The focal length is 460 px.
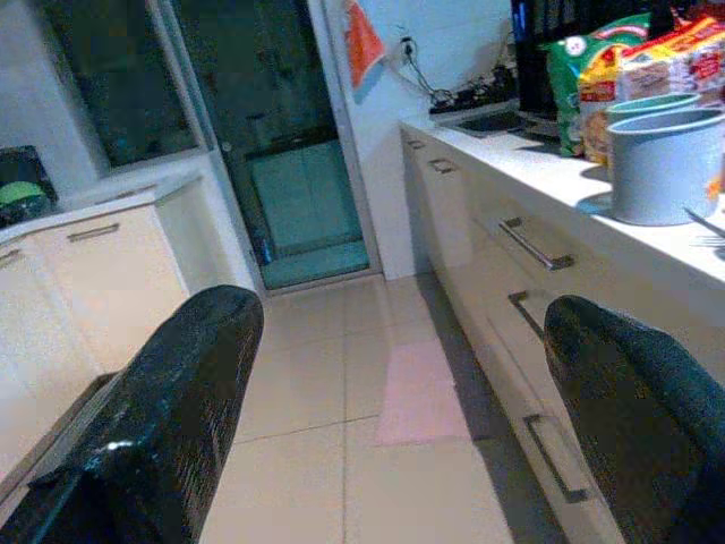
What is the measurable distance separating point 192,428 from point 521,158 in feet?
2.424

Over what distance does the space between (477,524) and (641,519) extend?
1017 mm

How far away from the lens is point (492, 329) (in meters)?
1.037

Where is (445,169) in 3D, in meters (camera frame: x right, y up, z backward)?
(0.182, 0.239, -1.090)

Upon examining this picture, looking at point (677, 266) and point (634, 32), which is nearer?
point (677, 266)

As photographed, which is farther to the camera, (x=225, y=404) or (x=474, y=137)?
(x=474, y=137)

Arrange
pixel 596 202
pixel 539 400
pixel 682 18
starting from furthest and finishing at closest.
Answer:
pixel 539 400 → pixel 682 18 → pixel 596 202

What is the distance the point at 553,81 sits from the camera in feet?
2.104

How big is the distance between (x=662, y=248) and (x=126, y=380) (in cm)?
38.2

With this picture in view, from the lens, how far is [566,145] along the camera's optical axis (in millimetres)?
654

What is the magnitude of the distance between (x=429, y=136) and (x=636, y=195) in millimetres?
879

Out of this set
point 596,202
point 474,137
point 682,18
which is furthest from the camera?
point 474,137

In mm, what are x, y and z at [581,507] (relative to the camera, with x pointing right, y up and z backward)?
(333, -370, -718)

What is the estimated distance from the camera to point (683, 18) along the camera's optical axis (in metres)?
0.577

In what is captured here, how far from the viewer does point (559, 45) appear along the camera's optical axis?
613 millimetres

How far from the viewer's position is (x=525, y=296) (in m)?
0.738

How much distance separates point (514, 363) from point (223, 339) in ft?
2.939

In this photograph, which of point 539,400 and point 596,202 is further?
point 539,400

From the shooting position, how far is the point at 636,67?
0.529 metres

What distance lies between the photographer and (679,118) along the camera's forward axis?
0.399 meters

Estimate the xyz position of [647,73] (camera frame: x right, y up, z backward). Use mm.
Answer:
(319, 227, -527)

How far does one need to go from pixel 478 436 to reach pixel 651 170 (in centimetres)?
93.5

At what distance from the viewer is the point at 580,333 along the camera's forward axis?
8.8 centimetres
